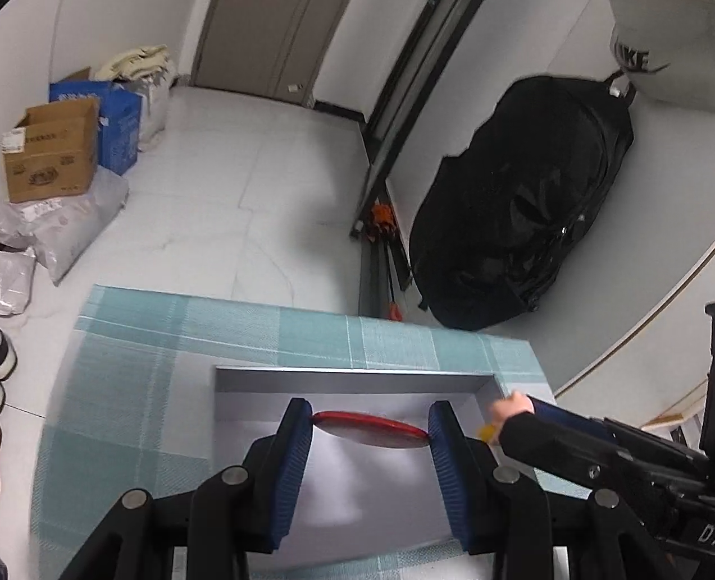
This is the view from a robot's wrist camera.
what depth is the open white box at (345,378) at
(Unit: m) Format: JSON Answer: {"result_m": 0.184}
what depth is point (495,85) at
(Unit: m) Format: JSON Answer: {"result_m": 0.747}
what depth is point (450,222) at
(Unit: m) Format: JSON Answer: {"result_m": 0.526}
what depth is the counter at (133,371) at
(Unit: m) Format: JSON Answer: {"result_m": 0.190}
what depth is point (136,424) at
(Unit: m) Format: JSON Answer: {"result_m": 0.167}
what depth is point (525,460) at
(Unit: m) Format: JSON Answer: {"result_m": 0.104}
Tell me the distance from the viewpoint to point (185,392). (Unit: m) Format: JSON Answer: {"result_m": 0.197}
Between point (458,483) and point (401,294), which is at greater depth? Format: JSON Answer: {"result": "point (401,294)"}
